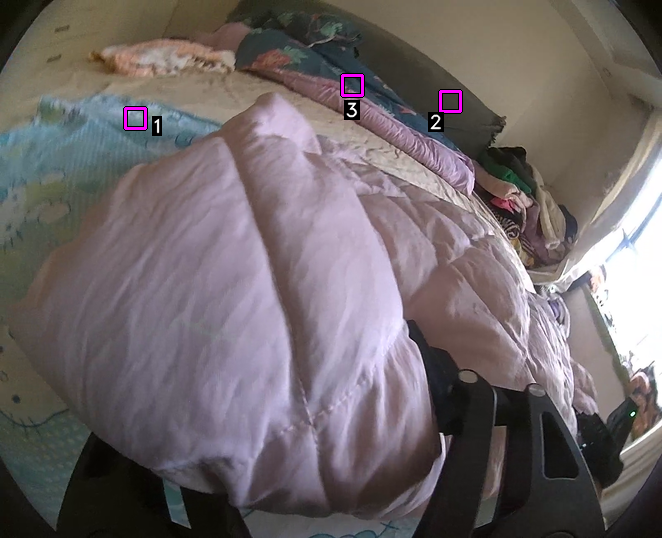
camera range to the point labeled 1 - 24cm
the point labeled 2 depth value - 141cm
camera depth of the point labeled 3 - 86cm
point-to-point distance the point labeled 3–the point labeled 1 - 89cm
